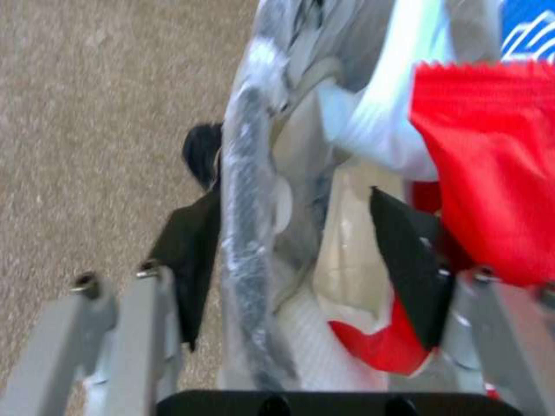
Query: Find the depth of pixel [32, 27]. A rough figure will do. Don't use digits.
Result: three hundred thirty-one millimetres
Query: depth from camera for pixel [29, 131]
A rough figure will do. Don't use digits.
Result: three hundred eight millimetres
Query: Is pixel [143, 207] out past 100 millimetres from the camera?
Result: yep
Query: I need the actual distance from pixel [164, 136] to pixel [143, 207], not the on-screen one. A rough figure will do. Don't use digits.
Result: seventy millimetres
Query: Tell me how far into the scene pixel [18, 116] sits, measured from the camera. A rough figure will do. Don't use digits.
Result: three hundred nine millimetres
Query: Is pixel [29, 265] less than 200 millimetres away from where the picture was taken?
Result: nope
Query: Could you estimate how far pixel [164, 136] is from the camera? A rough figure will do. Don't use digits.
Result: three hundred forty-one millimetres
